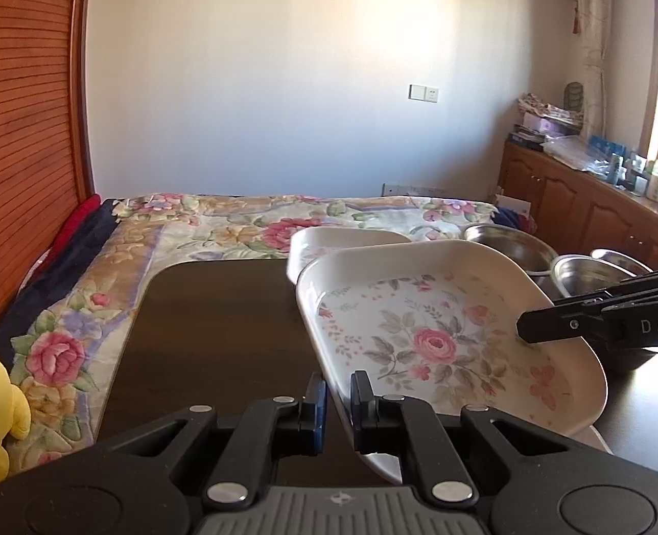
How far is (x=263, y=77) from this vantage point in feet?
5.86

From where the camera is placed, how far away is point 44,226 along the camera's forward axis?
78.6cm

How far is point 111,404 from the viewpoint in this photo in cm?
23.3

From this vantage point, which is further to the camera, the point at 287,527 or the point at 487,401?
the point at 487,401

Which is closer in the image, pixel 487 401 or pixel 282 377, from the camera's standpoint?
pixel 487 401

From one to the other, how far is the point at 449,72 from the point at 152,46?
1627 mm

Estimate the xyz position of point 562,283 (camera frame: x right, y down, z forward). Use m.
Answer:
(0.241, 0.013, 0.341)

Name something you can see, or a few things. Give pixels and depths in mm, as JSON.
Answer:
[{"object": "dark table", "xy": [216, 327], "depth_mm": 323}, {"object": "white floral plate", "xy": [441, 338], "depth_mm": 194}]

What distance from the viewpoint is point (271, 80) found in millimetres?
1801

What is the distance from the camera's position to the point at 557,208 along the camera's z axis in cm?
167.7

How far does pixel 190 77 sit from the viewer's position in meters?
1.72

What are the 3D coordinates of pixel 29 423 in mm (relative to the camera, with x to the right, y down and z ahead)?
(-460, 226, 405)

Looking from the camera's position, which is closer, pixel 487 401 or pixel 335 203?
pixel 487 401

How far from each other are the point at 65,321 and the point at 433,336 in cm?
69.1

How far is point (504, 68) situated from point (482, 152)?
564mm

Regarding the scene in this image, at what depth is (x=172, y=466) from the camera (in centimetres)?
6.4

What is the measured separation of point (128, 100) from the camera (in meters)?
1.70

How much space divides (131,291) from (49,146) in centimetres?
49.0
